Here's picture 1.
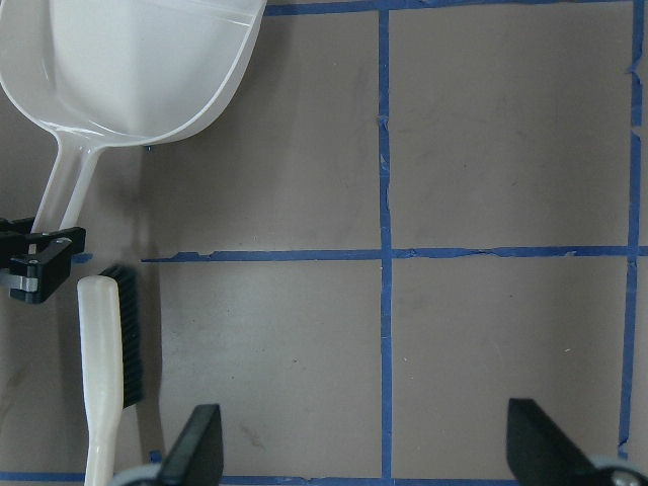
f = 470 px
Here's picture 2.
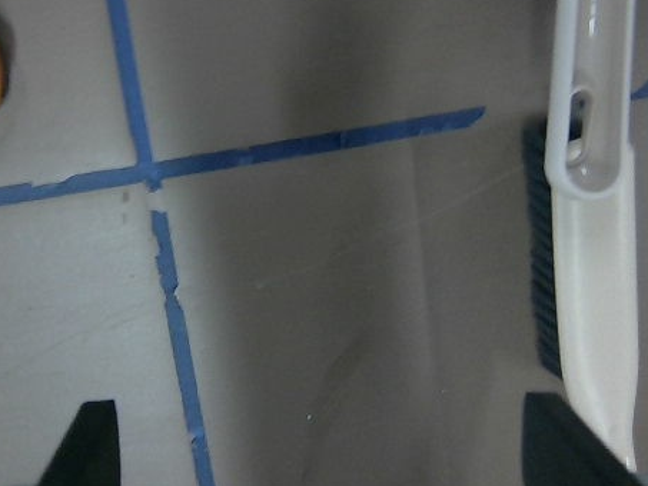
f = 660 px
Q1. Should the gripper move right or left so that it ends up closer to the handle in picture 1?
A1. left

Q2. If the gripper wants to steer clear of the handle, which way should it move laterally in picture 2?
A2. left

